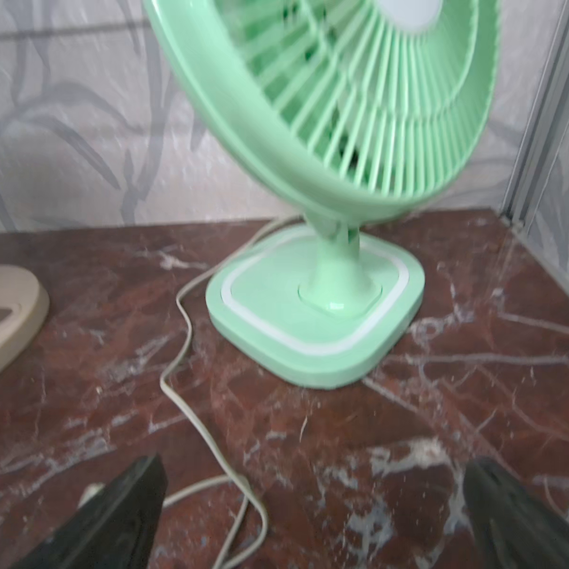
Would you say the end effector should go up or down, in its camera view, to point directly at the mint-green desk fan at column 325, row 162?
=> Up
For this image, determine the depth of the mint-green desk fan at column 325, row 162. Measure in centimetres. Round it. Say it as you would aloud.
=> Fourteen centimetres
